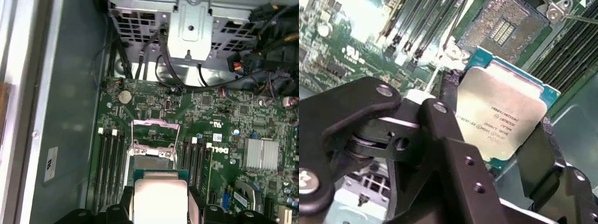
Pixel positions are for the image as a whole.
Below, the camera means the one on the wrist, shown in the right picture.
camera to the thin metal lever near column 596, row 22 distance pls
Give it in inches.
9.6 in
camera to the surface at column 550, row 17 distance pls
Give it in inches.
9.6 in
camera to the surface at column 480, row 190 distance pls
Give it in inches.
3.1 in
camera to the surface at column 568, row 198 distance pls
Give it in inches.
4.0 in
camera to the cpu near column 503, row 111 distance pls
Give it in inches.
5.7 in
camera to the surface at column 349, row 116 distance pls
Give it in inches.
3.5 in
